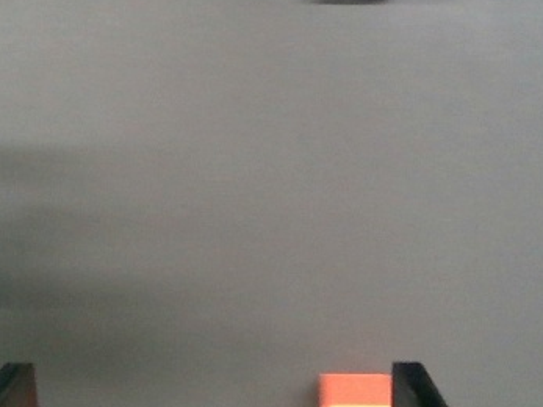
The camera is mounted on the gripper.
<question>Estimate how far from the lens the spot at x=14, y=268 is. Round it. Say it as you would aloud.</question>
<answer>fifty-nine centimetres</answer>
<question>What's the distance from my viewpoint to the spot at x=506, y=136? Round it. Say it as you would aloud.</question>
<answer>fifty-five centimetres</answer>
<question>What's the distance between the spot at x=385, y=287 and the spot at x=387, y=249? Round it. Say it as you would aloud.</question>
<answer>four centimetres</answer>
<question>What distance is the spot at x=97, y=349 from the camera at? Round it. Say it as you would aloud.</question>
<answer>sixty centimetres</answer>
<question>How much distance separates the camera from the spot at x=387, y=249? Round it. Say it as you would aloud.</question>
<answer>fifty-seven centimetres</answer>
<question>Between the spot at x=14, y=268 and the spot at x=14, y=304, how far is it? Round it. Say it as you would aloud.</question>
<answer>four centimetres</answer>
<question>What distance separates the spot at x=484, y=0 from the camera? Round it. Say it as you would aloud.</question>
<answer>fifty-three centimetres</answer>
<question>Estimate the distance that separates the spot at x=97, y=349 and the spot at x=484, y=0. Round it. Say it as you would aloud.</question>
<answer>forty-nine centimetres</answer>
